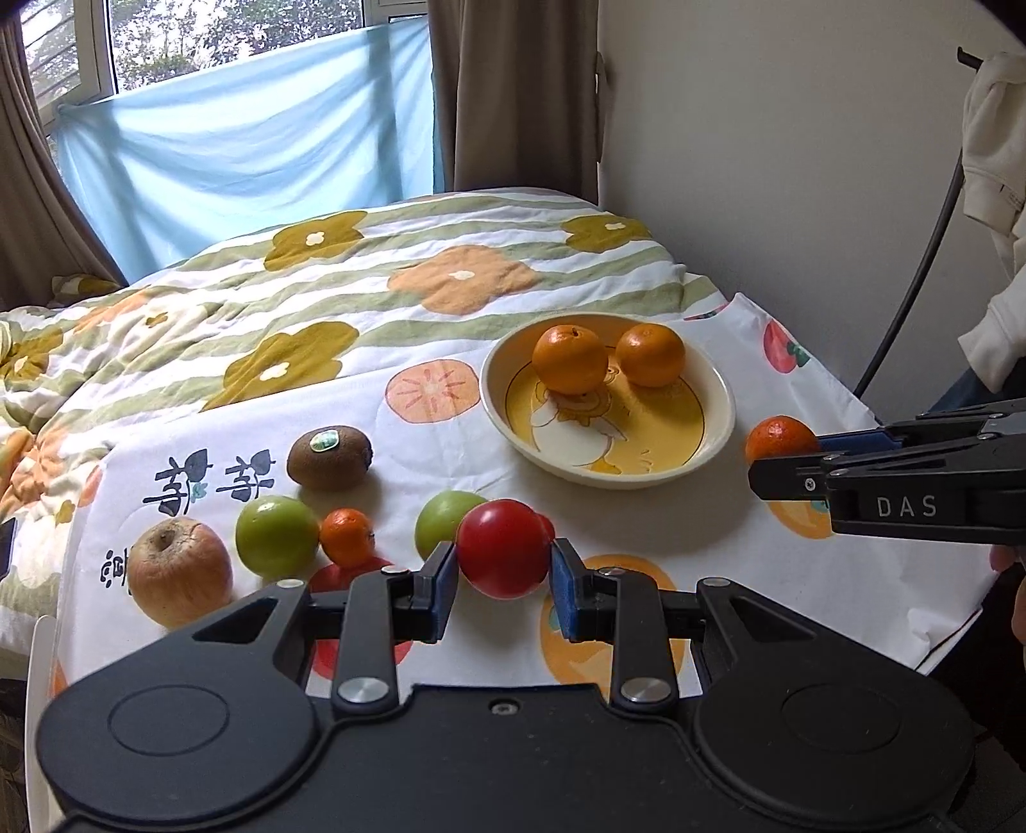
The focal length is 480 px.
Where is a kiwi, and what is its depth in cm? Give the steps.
Position in the image: (329, 457)
Opposite edges: (329, 426), (329, 492)
Size in the image = 492 - 426 = 66 px
Actual size ≈ 4.6 cm
Distance = focal length · actual size / size in the image = 480 · 4.6 / 66 = 33.5 cm
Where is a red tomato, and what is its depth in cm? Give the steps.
Position in the image: (504, 547)
Opposite edges: (495, 598), (511, 499)
Size in the image = √((511 - 495)² + (598 - 499)²) = 100 px
Actual size ≈ 3.1 cm
Distance = focal length · actual size / size in the image = 480 · 3.1 / 100 = 14.9 cm
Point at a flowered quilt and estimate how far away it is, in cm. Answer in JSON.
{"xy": [384, 270], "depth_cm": 93.7}
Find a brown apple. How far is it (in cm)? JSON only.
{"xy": [177, 569], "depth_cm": 21.7}
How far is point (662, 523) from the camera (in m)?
0.308
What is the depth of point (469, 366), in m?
0.426
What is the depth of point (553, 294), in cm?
86.5
